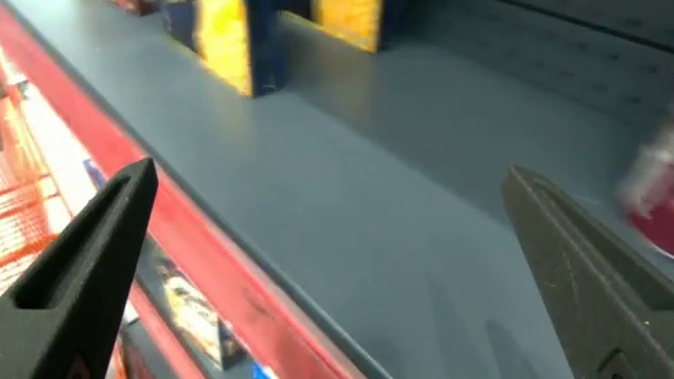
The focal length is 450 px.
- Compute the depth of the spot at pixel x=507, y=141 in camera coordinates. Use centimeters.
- 32.6 centimeters.
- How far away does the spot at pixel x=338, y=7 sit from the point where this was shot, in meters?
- 0.414 meters.
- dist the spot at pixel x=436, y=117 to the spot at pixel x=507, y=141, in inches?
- 2.1 inches.
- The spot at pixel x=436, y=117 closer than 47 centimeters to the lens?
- Yep.
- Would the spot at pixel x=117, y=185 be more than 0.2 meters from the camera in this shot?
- Nope.
